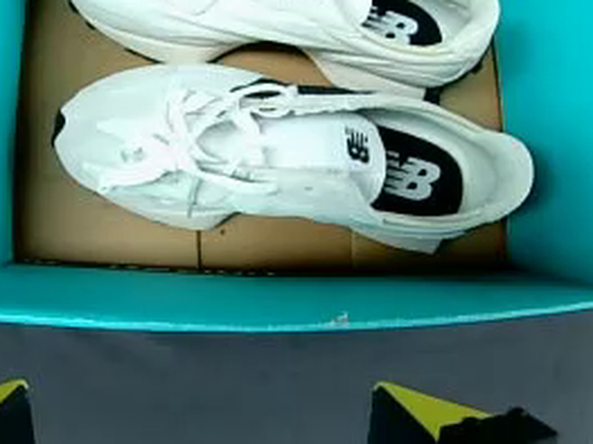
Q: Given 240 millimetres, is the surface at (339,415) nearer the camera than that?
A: no
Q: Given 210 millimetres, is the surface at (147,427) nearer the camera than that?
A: no
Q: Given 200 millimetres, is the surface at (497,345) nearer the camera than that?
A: no
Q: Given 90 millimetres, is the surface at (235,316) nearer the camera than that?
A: no
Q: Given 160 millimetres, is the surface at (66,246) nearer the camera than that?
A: no
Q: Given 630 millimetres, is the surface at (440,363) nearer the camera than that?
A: yes
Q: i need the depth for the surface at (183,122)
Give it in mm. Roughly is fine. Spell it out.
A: two hundred forty-two millimetres
